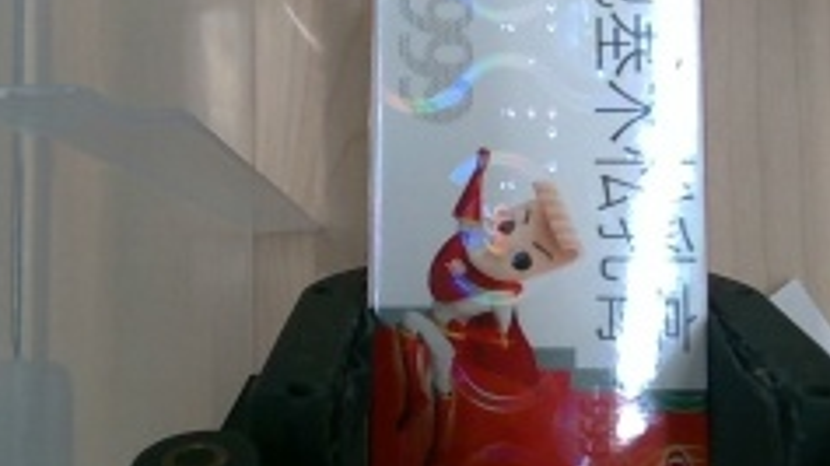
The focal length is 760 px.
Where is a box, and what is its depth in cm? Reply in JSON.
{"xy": [537, 180], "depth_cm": 9.3}
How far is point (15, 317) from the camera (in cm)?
17.4
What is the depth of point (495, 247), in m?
0.093
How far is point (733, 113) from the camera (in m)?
0.177
